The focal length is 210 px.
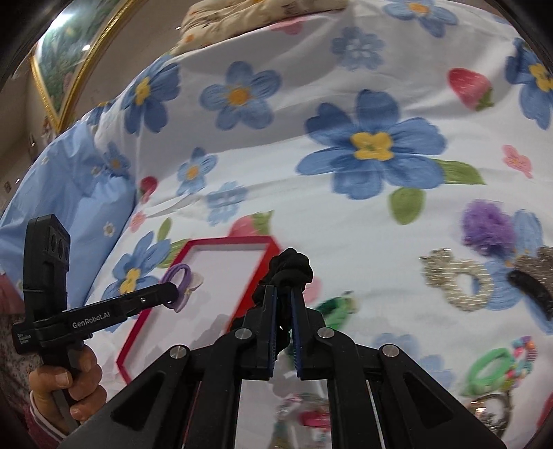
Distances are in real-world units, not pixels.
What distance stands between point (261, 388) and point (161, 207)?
543 millimetres

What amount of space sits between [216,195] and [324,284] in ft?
1.059

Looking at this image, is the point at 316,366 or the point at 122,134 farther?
the point at 122,134

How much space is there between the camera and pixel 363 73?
0.306m

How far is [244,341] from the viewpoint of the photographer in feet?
0.242

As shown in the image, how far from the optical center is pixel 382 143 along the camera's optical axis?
1.087 feet

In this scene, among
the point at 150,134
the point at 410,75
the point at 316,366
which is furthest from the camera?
the point at 150,134

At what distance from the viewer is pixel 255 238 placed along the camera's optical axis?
0.299 meters

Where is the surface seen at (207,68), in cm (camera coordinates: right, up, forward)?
(-16.4, 37.7, 34.3)

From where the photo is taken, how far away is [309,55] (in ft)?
1.015

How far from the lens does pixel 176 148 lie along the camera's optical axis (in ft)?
1.626

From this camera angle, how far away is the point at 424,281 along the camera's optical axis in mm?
175

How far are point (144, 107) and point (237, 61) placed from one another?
0.964ft

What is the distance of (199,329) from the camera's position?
0.257 meters

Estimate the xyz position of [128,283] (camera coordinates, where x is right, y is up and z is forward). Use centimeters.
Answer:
(-37.4, -11.3, 41.3)

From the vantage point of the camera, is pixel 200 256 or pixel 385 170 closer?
pixel 385 170

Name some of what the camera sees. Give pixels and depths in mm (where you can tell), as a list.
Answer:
- purple tie [180,280]
- black scrunchie [290,269]: 133 mm
- flowered bedspread [311,103]: 364 mm
- pearl bracelet [456,280]
- box [249,283]: 239 mm
- purple pom flower [490,225]

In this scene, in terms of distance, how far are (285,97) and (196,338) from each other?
0.458 metres
